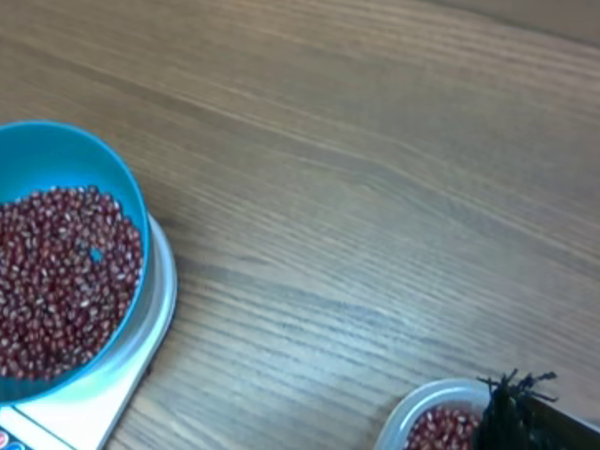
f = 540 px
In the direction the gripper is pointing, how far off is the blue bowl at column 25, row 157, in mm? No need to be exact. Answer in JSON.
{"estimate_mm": 266}
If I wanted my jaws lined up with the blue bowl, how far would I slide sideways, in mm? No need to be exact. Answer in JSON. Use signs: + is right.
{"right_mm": -134}
